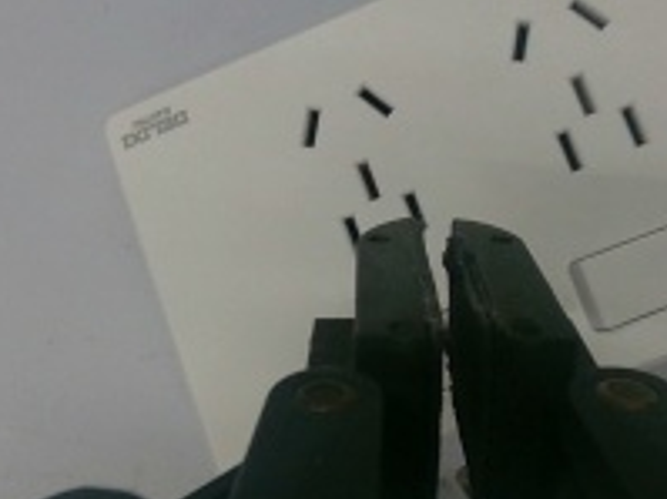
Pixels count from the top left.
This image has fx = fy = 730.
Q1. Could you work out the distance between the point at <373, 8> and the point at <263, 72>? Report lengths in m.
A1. 0.025 meters.

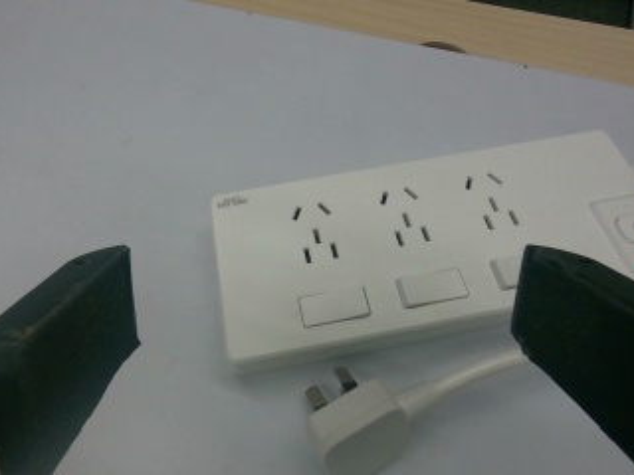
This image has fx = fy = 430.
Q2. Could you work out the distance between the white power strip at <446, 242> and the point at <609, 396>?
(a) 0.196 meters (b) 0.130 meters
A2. b

